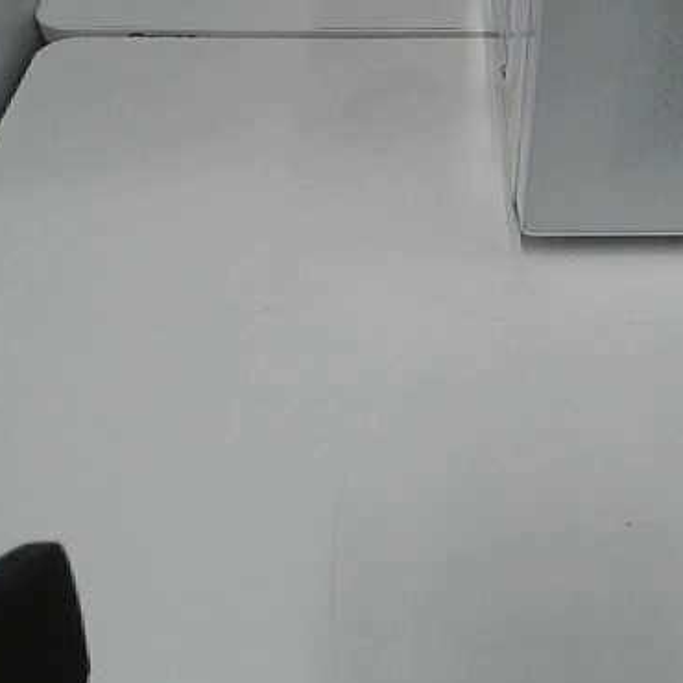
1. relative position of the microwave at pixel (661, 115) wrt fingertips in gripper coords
4.7 inches to the right; 1.7 inches up; 15.4 inches forward
